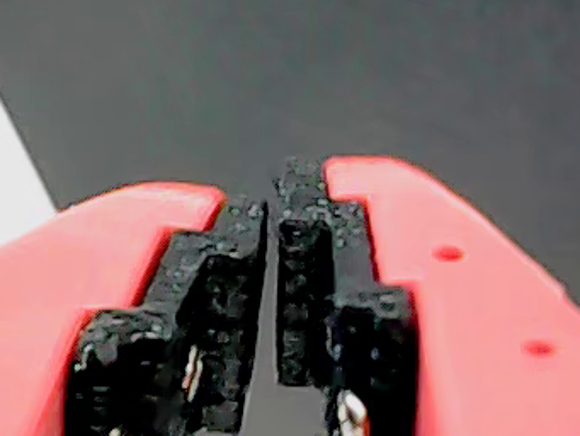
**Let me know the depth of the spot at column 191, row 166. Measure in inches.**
~5.0 inches

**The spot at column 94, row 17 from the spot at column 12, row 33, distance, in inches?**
~0.4 inches

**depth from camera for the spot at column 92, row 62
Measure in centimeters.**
~13.0 centimeters

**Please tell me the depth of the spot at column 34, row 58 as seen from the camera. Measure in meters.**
~0.132 meters

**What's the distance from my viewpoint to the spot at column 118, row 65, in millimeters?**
~129 millimeters

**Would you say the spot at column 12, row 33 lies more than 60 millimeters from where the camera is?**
yes

